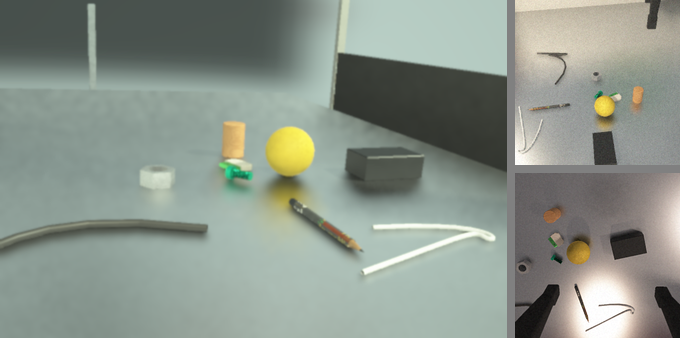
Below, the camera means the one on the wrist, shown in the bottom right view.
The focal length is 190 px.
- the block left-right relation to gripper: right
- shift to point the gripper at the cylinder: left 12.3 cm, up 1.1 cm
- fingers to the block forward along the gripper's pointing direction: 28.4 cm
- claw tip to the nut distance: 40.1 cm
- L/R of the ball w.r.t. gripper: left
